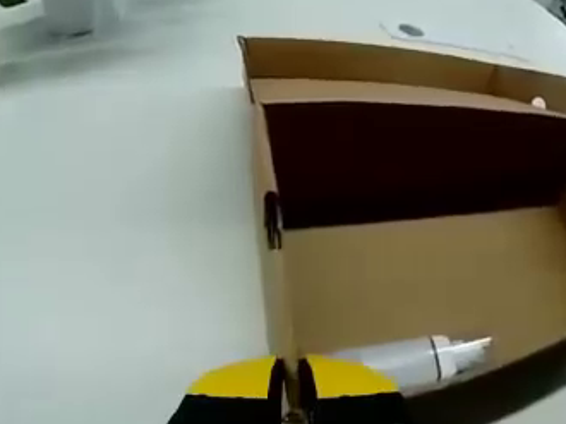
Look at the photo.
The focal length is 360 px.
What is the depth value of the brown shoe box near 453,253? Use centimeters. Just the number. 24.4
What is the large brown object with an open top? A cardboard box
How much distance lies between the spot near 419,357 and the brown shoe box near 453,253, point to point? Use centimeters. Just the number. 10.1
Camera distance of point 165,206? Use centimeters. Just the number. 25.4
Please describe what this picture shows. The picture shows an open brown cardboard box on a white surface, with a white object inside it and the yellow and black fingers of a gripper at the box's edge.
What's the distance from my viewpoint to point 443,115? Use centimeters. Just the number. 20.9
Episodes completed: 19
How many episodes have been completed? 19 episodes
